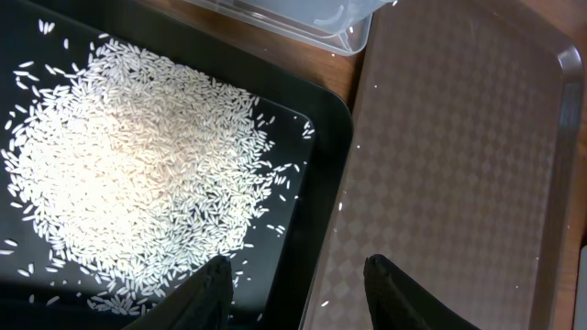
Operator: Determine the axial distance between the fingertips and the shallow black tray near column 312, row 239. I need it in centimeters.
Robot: around 9.6 cm
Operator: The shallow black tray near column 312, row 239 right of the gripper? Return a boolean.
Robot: true
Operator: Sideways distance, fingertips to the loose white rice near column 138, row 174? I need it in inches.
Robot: left 4.0 in
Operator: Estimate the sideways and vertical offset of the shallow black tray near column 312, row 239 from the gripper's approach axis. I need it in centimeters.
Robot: right 1.2 cm; down 6.8 cm
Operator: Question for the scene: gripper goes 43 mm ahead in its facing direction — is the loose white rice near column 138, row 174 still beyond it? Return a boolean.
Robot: true
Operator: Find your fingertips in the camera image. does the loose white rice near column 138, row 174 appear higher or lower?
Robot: higher
